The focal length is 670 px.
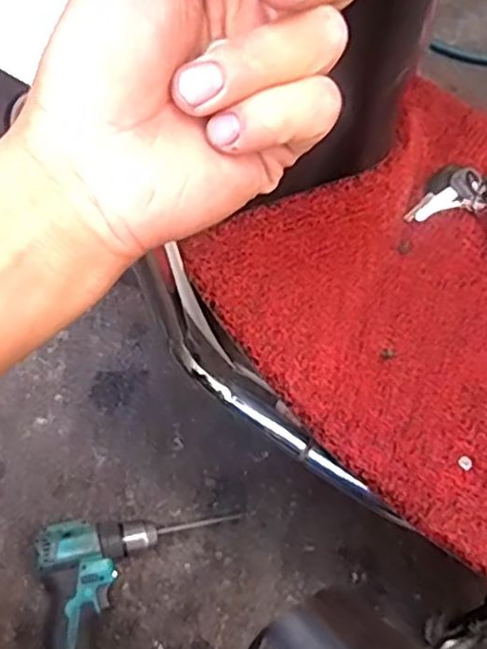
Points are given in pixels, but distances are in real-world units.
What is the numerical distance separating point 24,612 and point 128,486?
18.6 cm

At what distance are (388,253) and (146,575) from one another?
17.75 inches

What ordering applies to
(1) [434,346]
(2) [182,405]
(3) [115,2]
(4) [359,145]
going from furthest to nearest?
(2) [182,405] → (1) [434,346] → (4) [359,145] → (3) [115,2]

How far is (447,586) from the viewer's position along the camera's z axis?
799mm

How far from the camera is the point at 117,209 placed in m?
0.206

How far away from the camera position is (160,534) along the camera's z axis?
0.784 meters

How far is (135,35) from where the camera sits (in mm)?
194

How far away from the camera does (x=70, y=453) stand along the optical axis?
32.20 inches

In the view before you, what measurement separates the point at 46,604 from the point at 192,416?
28.6 cm

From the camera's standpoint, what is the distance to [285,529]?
0.808 meters

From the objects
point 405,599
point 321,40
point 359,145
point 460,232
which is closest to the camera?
point 321,40

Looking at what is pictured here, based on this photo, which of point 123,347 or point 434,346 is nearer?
point 434,346

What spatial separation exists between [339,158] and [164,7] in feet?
1.117

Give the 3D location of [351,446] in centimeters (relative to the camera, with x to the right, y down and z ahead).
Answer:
(7.8, 9.2, 51.0)

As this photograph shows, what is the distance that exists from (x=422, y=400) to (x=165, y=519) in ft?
1.239

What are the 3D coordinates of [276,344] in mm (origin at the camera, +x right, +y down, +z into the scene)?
(24, 16, 513)

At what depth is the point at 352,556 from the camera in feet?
2.651

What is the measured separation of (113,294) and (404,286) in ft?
1.504

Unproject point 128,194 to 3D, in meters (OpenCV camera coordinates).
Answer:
(-0.036, -0.040, 0.206)

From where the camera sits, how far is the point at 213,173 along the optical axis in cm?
21.9

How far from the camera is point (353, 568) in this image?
0.798 metres

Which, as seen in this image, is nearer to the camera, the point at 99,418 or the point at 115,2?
the point at 115,2

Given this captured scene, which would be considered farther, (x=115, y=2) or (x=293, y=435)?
(x=293, y=435)
